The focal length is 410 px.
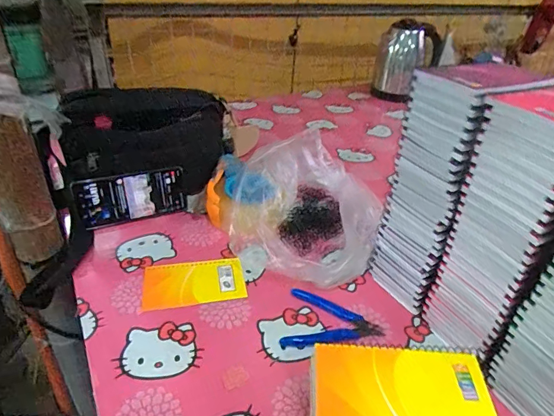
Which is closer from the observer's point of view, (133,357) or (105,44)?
(133,357)

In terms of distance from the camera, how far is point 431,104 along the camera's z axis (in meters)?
0.421

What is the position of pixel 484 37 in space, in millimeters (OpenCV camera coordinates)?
(826, -678, 1579)

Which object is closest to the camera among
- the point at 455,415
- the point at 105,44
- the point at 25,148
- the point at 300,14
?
the point at 455,415

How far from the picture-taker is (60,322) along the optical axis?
639 millimetres

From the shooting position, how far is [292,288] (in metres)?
0.533

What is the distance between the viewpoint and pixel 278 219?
2.104ft

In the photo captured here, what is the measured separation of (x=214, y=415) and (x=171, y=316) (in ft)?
0.459

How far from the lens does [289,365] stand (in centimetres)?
45.0

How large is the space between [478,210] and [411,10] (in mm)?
1321

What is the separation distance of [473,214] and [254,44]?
1.006 metres

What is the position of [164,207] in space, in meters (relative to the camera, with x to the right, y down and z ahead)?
(-0.184, -0.002, 0.674)

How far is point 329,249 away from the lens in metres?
0.616

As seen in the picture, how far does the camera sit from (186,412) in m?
0.405

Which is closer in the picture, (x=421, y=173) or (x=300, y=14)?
(x=421, y=173)

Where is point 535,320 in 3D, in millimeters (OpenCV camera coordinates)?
(240, 104, 367)

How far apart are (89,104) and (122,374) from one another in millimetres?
378

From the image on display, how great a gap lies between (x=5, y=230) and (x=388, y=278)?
1.665 ft

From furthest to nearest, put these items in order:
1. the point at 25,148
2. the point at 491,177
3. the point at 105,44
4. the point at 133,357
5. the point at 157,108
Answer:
the point at 105,44 > the point at 157,108 > the point at 25,148 > the point at 133,357 > the point at 491,177

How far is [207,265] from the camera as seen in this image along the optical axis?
0.582 m

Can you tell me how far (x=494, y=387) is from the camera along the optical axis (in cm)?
42.5

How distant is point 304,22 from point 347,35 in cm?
18.5

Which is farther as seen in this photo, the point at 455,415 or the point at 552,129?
the point at 552,129
